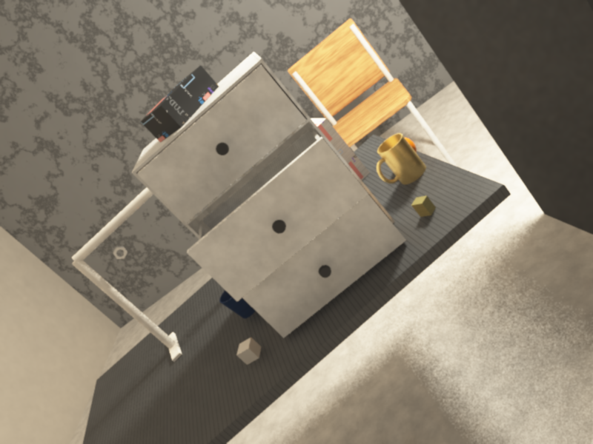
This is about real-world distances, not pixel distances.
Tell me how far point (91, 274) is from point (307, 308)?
653 mm

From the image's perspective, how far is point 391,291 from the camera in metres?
1.163

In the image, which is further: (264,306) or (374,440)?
(374,440)

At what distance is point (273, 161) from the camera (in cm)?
131.6

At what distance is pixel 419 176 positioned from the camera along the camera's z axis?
4.668ft

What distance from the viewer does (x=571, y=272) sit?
182.1 cm

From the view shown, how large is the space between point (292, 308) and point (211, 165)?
1.178ft

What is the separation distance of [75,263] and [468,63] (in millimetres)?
1271

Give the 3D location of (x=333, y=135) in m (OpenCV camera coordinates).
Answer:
(0.104, -0.247, 1.599)

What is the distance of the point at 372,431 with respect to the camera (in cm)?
188.7

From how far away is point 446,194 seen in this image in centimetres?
127.1

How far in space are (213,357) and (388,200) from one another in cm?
60.1

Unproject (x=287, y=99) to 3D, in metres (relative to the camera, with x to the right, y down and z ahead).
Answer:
(-0.018, -0.259, 1.194)

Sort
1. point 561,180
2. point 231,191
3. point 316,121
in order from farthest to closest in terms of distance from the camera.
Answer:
point 561,180, point 316,121, point 231,191

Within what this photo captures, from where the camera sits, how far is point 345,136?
9.292 ft

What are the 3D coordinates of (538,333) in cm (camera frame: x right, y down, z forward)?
(74.1, 34.2, 172.8)

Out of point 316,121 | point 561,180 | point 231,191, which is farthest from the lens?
point 561,180

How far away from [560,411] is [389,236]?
2.413 ft

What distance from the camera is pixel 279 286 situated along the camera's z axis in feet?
4.010

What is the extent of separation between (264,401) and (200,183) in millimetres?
481

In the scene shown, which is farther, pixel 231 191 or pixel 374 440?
pixel 374 440

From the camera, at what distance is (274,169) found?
1.322m
